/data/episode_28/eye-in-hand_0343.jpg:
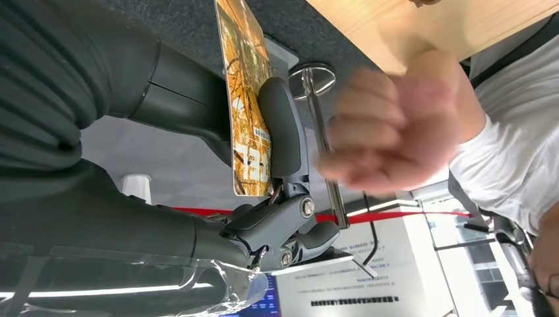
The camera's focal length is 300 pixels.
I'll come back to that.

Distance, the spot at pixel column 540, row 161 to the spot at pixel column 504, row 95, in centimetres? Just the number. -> 19.1
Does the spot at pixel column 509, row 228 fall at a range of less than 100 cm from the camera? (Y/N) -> N
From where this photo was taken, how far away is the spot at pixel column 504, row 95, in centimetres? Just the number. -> 71.2
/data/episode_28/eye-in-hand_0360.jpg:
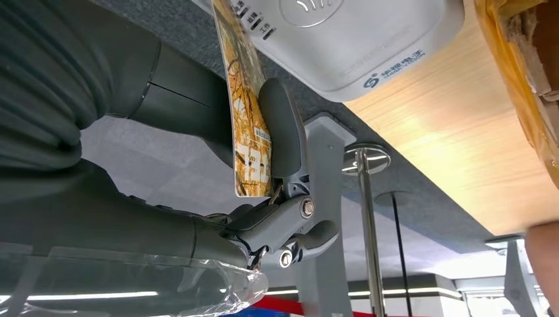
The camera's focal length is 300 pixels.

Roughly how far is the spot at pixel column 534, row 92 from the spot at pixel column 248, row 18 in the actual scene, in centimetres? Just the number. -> 13.4
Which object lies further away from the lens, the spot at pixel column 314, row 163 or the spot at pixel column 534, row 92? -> spot at pixel column 314, row 163
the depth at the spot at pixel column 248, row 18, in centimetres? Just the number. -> 15.6
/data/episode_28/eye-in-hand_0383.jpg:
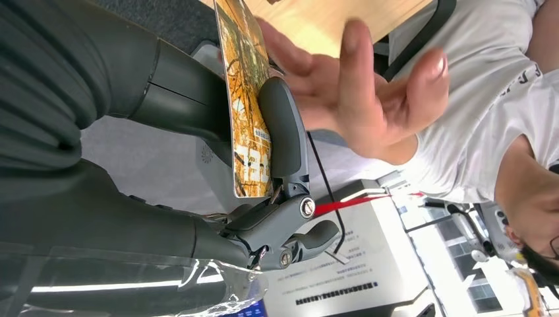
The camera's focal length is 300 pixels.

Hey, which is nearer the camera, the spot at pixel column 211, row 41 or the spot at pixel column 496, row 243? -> spot at pixel column 211, row 41
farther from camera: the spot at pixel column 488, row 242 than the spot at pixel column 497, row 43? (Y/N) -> Y
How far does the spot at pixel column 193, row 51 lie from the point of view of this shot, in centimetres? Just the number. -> 164.3
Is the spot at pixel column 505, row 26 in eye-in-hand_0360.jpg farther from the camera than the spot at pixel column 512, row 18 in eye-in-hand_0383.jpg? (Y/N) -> N
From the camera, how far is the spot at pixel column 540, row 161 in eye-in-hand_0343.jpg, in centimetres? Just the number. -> 60.6
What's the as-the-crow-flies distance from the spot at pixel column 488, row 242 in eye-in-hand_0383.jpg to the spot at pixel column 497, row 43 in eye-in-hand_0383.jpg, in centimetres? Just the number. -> 171.6
